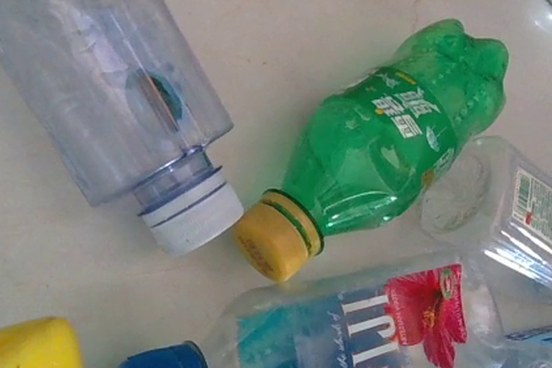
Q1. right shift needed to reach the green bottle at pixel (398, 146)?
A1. Yep

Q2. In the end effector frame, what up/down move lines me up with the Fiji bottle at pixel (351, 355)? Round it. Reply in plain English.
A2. In the tool frame, the up-or-down offset from the tool line to the Fiji bottle at pixel (351, 355) is 3 inches down.

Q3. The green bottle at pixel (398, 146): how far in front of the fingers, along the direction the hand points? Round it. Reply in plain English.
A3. Along where the gripper points, the separation between its tips and the green bottle at pixel (398, 146) is 5 inches.

